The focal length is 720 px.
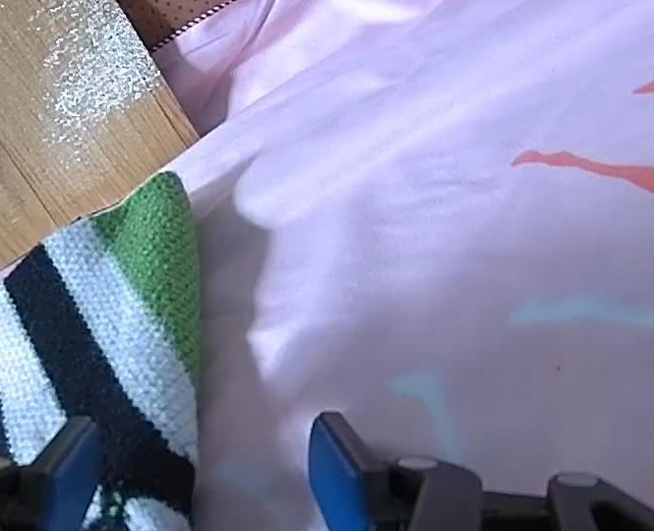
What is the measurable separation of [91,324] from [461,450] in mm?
131

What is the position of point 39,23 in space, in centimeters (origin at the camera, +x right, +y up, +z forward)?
(-14.8, 12.9, 36.0)

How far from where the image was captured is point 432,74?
0.313 metres

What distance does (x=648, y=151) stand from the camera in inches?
8.36

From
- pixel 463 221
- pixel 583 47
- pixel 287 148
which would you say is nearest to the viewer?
pixel 463 221

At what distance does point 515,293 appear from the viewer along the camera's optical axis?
0.196m

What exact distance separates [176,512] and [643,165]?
0.163 meters

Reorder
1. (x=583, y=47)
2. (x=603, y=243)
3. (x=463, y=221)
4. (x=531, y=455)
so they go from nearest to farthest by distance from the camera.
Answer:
(x=531, y=455), (x=603, y=243), (x=463, y=221), (x=583, y=47)

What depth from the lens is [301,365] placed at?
213 mm

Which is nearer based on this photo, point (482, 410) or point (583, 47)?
point (482, 410)

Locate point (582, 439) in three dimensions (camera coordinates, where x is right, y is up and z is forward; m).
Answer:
(0.056, -0.036, 0.151)

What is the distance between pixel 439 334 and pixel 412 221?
0.055 meters

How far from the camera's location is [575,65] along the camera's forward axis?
0.268 metres

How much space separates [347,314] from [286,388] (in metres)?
0.030

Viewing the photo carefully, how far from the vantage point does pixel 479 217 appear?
0.747ft

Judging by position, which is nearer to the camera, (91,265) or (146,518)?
(146,518)

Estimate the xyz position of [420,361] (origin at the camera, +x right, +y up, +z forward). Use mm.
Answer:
(25, -25, 193)

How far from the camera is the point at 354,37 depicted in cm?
38.9

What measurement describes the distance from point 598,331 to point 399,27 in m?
0.255

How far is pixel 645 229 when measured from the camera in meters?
0.189

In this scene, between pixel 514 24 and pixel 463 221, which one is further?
pixel 514 24

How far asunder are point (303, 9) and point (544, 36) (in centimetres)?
15.0

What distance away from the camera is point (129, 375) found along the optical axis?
216mm
